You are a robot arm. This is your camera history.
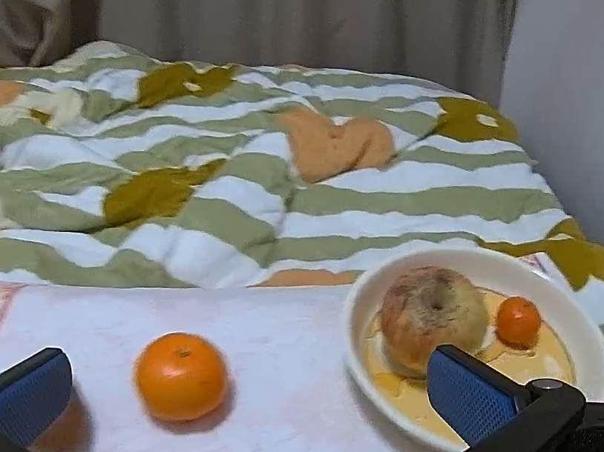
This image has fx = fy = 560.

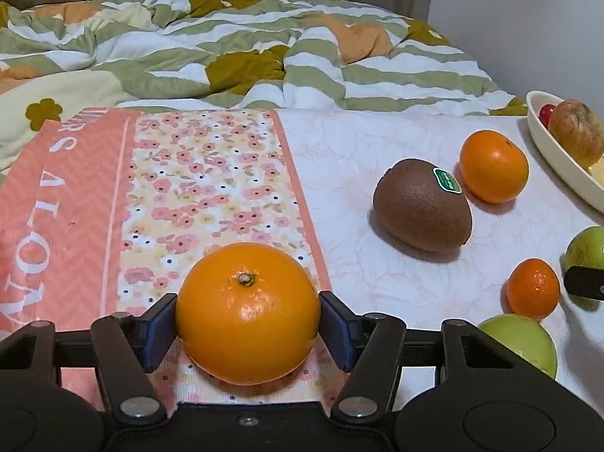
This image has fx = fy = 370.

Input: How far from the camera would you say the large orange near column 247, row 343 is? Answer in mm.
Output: Around 120 millimeters.
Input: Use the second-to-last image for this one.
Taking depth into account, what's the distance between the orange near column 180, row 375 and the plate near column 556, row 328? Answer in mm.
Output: 290 millimeters or so.
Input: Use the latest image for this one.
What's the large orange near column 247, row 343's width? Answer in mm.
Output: Just about 53 millimeters.
